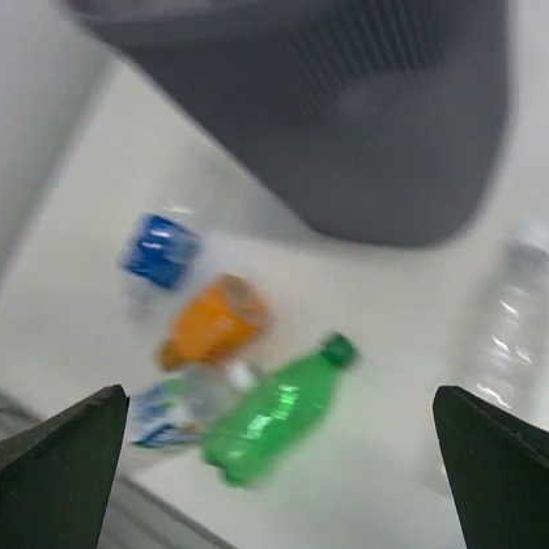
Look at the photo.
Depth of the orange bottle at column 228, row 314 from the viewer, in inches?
Estimated at 18.1 inches.

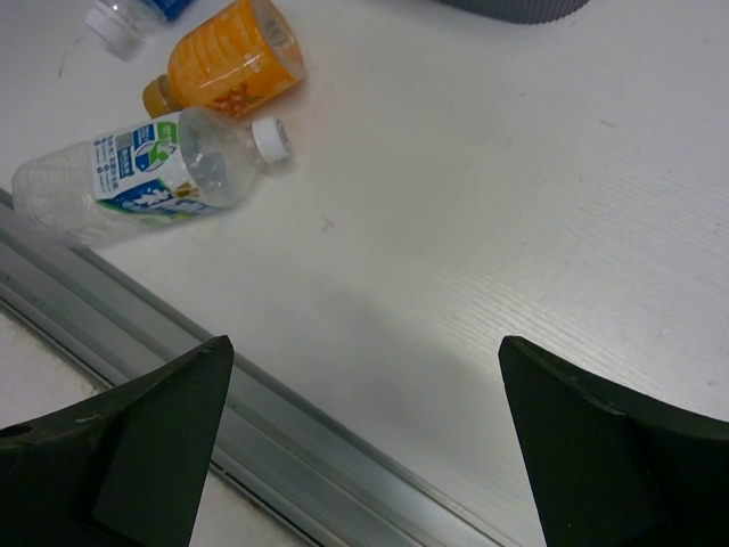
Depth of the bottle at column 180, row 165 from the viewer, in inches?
Estimated at 11.3 inches.

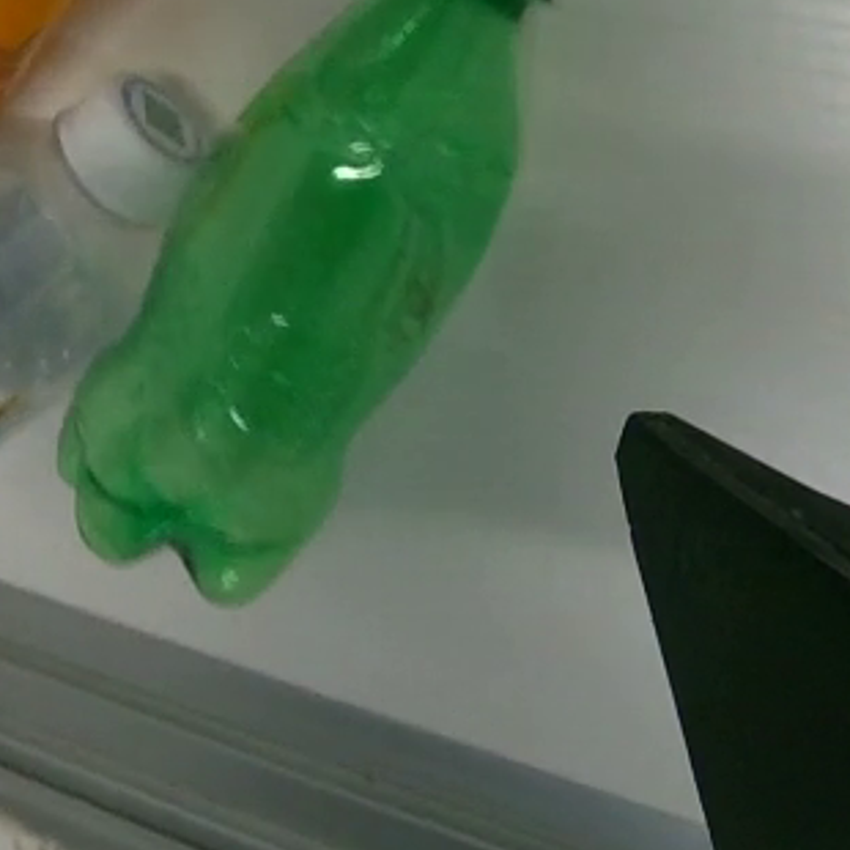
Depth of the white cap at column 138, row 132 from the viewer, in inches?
Estimated at 8.7 inches.

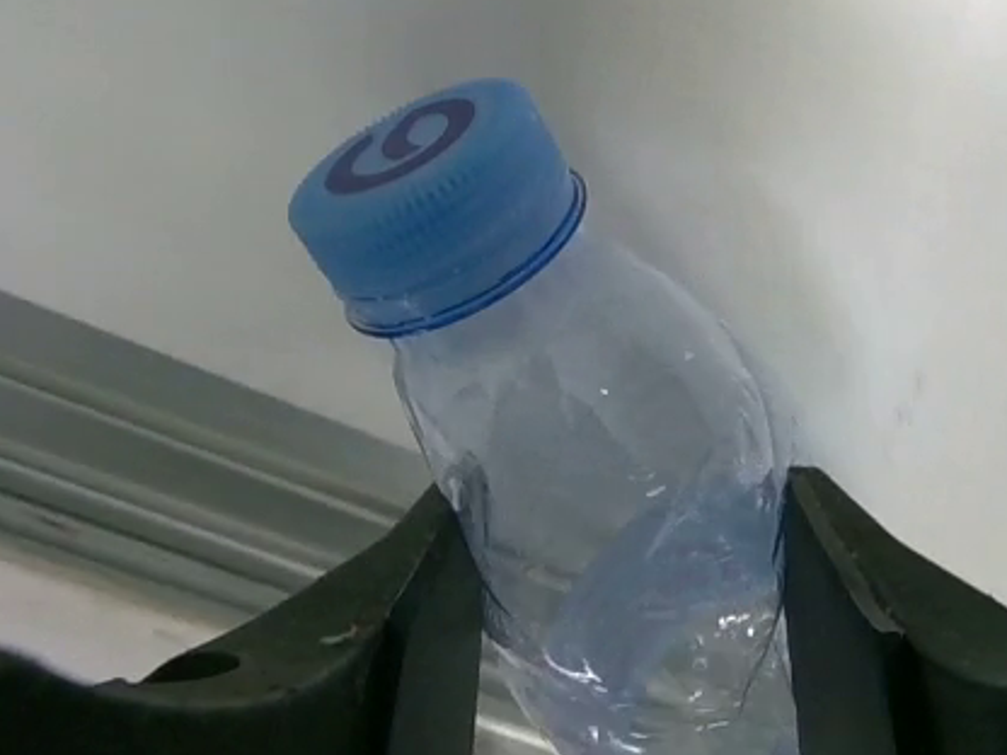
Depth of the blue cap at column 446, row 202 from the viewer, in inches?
Estimated at 4.4 inches.

